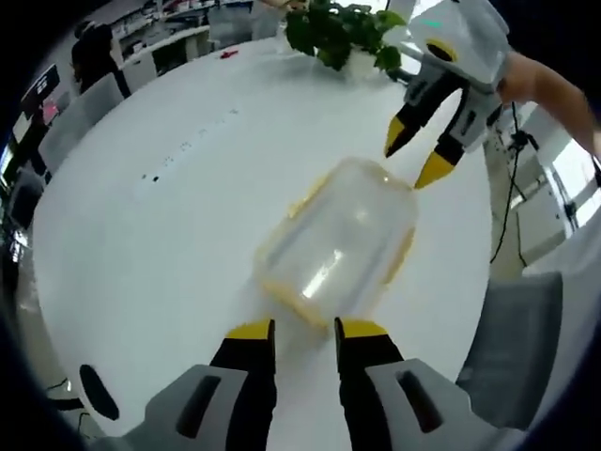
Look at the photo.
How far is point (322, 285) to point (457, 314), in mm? Approx. 228 millimeters
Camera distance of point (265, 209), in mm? Approx. 259 millimeters
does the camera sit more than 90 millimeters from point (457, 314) Yes
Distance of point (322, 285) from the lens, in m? Approx. 0.226 meters
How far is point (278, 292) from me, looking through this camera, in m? Approx. 0.216 meters
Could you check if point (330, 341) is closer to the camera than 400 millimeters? Yes
